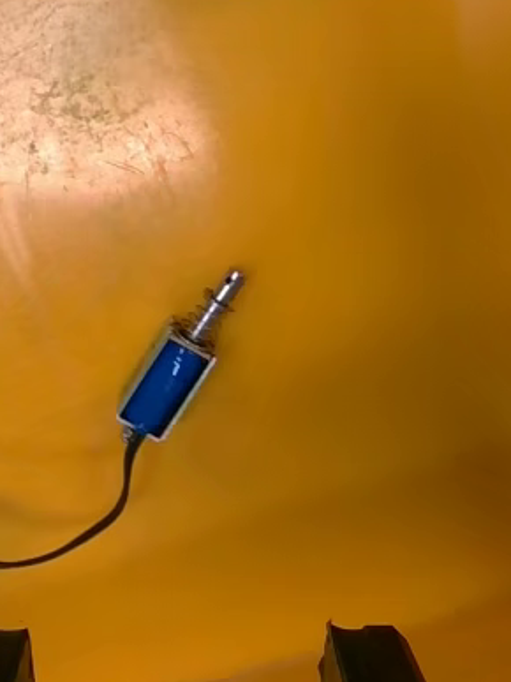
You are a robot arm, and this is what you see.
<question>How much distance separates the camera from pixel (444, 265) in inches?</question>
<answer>7.7 inches</answer>
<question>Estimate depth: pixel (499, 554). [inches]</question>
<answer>8.8 inches</answer>
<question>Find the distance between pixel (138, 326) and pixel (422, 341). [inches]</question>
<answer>3.2 inches</answer>
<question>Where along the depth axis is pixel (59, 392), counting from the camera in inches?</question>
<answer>7.8 inches</answer>
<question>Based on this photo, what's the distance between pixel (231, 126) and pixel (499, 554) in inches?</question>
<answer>6.0 inches</answer>
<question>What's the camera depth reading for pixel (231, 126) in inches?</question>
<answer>7.1 inches</answer>
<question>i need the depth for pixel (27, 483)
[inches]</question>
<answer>8.1 inches</answer>
